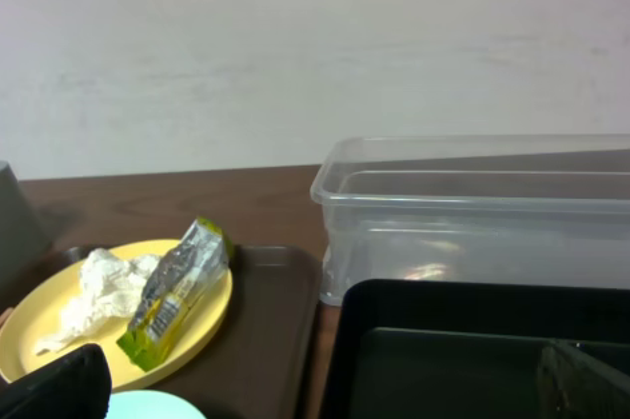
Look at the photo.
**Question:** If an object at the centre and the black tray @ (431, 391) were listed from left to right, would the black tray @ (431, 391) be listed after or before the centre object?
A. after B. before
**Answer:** A

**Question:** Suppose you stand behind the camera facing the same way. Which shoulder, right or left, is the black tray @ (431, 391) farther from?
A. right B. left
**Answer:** B

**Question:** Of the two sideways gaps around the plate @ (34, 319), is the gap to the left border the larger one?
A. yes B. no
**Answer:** B

